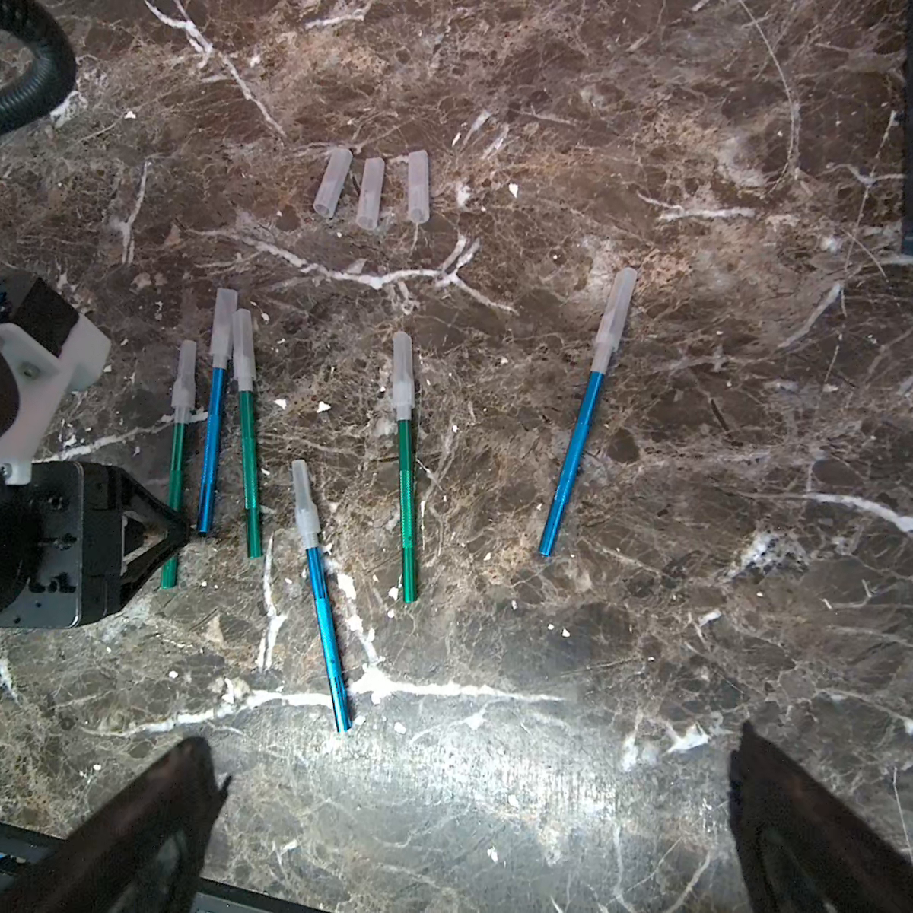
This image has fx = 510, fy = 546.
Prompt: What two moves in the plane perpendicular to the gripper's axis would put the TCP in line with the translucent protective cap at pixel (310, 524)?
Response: Left: 91 mm and down: 68 mm.

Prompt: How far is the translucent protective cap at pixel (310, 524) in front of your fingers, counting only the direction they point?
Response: 184 mm.

